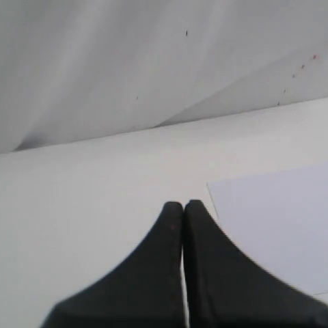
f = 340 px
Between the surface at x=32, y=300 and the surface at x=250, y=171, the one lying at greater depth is the surface at x=250, y=171.
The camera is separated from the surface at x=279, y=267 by 36.6 cm.
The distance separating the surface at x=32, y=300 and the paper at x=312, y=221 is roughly 33.5 cm.
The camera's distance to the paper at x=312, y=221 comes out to 41.4 cm.
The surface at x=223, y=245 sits 8.6 cm from the camera.
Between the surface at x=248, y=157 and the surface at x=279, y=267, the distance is 23.1 cm.
